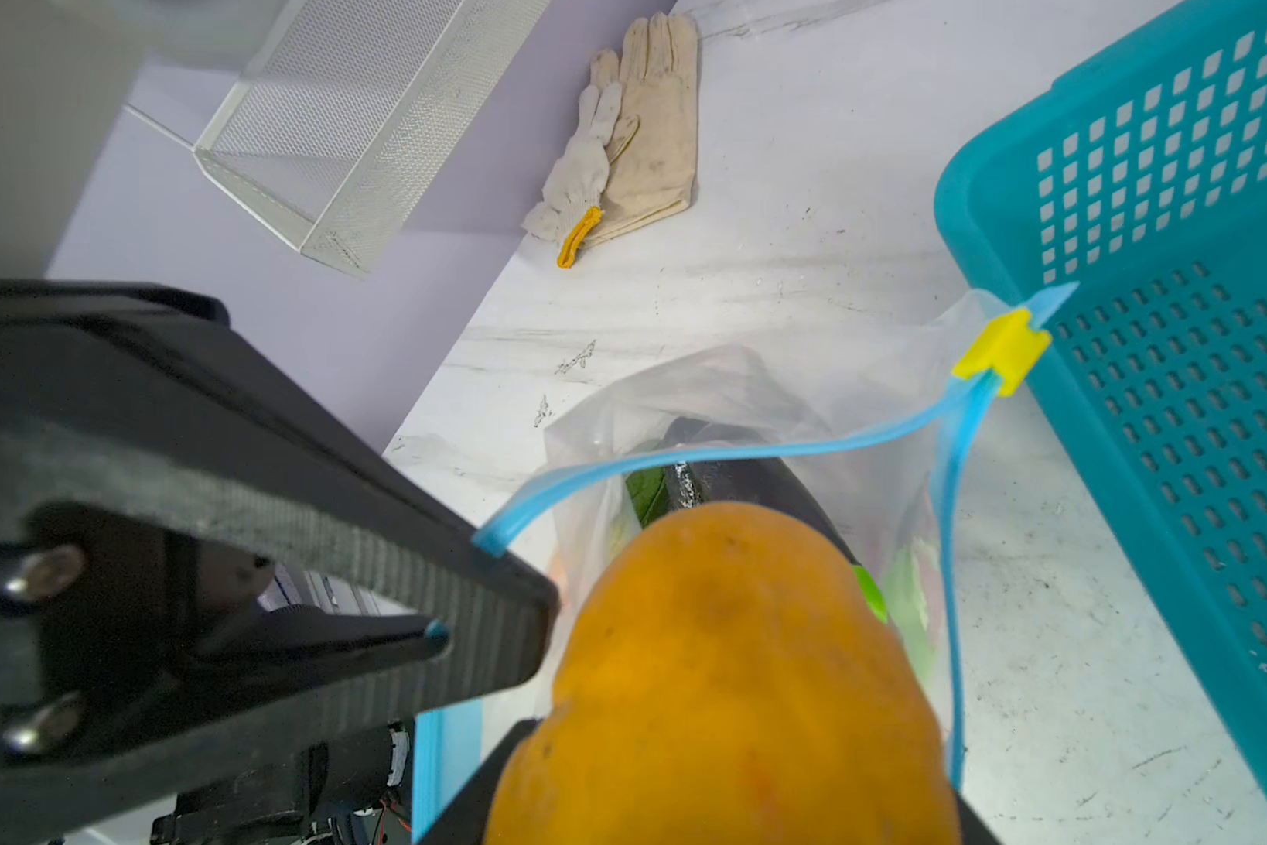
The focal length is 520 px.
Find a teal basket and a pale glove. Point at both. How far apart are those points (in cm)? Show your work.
Teal basket: at (1221, 174), depth: about 24.7 cm
Pale glove: at (561, 219), depth: about 51.0 cm
Difference in the image plane: about 39.2 cm
Depth difference = 51.0 - 24.7 = 26.3 cm
Total distance = sqrt(difference in the image plane^2 + depth difference^2) = sqrt(39.2^2 + 26.3^2) = 47.2 cm
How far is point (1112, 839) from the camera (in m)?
0.221
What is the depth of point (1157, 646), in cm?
23.2
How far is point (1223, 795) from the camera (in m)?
0.210
